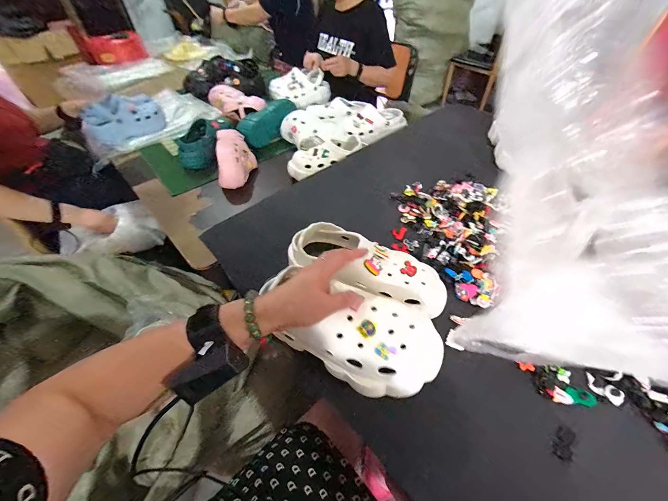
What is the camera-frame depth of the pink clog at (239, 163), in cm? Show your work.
Opposite edges: (233, 129), (233, 189)
True size parallel to the image plane: about 19.3 cm
Size in the image = 189 - 129 = 60 px
Focal length: about 280 px
Depth = focal length * true size / size in the image = 280 * 19.3 / 60 = 90.1 cm
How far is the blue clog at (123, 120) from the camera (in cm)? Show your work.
Opposite edges: (85, 131), (158, 103)
True size parallel to the image plane: about 29.0 cm
Size in the image = sqrt((158 - 85)^2 + (131 - 103)^2) = 78 px
Depth = focal length * true size / size in the image = 280 * 29.0 / 78 = 104.1 cm
